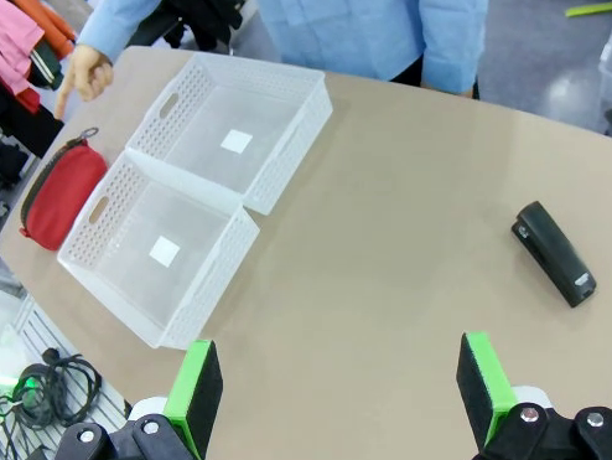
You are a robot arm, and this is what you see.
### Depth estimate for pixel <41, 25>, please.
1.588 m.

### Please tell me the depth of the small black stapler located at <554, 253> as seen from the camera.
0.411 m.

### Is the separation between the red zippered pouch located at <62, 192> and the camera under 1 m?
Yes.

### Which is the closer of the two, pixel <561, 55> or pixel <87, 79>?
Pixel <87, 79>.

### Give me the depth of pixel <403, 114>.
0.608 m.

### Estimate the extra distance from the camera to pixel <16, 166> compared with pixel <331, 160>.
2.089 m.

